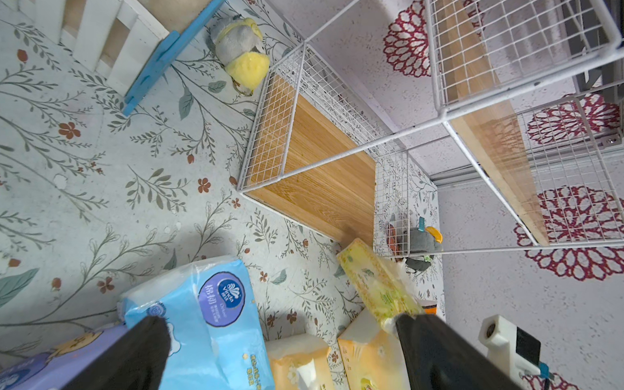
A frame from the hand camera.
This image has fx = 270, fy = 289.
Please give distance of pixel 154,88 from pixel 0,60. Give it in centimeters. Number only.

11.5

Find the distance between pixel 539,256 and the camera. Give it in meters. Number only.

0.711

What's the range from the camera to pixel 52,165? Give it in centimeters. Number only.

20.8

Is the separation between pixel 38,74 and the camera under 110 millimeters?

no

